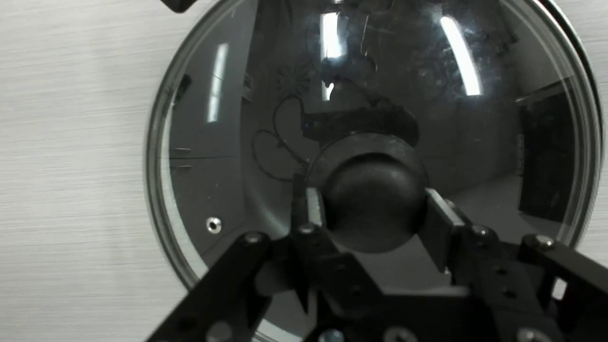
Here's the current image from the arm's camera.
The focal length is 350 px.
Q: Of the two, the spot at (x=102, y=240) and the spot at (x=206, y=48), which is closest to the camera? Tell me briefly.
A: Pretty sure it's the spot at (x=206, y=48).
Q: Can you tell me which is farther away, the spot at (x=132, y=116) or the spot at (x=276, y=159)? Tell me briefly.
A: The spot at (x=132, y=116) is the more distant one.
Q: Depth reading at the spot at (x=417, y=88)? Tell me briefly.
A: 18.9 centimetres or so.
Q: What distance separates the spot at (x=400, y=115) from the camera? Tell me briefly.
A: That's 19.3 centimetres.
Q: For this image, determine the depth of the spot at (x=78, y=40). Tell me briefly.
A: The depth is 31.0 centimetres.
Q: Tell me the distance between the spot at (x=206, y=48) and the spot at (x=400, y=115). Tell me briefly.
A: About 11.4 centimetres apart.
